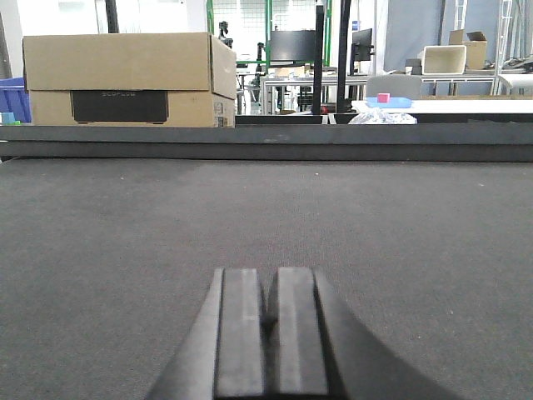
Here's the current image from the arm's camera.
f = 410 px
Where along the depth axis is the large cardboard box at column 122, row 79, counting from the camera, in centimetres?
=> 100.8 centimetres
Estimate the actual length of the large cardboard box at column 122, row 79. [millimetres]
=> 520 millimetres
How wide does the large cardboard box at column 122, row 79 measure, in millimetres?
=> 215 millimetres
